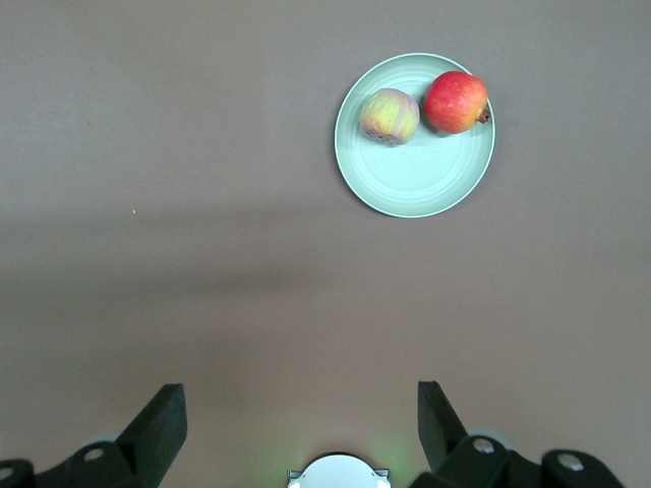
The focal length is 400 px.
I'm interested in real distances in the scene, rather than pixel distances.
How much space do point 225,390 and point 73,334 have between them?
268 mm

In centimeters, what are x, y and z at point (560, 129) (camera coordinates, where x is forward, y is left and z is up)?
(56.3, -33.6, 16.7)

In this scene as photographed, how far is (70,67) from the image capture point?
1.815 feet

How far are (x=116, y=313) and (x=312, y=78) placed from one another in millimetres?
483

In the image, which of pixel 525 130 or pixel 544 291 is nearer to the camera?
pixel 525 130

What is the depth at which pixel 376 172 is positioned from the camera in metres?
0.57

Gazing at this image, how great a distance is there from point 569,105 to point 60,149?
0.74 metres

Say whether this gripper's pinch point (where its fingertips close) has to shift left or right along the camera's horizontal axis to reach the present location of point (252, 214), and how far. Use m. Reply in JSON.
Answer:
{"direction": "left", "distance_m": 0.104}

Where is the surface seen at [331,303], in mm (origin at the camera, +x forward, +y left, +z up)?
(630, -5, -92)

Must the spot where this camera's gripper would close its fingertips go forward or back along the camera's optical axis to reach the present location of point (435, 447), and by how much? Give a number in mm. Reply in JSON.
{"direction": "back", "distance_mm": 39}

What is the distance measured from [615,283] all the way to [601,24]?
378mm

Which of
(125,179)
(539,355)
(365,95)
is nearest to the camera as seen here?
(365,95)

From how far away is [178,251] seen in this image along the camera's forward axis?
615mm

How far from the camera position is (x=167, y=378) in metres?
0.67

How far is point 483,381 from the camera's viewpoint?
65.8cm

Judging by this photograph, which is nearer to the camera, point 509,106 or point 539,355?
point 509,106

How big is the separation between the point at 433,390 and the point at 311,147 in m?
0.48

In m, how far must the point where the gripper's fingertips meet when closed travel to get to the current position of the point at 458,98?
0.44

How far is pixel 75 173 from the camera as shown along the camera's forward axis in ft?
1.93

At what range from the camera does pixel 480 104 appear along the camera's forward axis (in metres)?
0.49

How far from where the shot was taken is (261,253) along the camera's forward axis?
61.3 centimetres

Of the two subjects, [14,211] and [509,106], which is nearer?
[509,106]

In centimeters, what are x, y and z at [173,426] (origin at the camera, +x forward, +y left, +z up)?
(13.7, 5.4, -6.4)

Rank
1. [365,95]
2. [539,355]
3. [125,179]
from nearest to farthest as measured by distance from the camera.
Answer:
[365,95] → [125,179] → [539,355]

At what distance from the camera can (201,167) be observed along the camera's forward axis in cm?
58.4

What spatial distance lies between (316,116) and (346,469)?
0.59m

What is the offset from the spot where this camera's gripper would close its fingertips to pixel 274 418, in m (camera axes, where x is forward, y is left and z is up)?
(0.516, 0.083, -0.240)
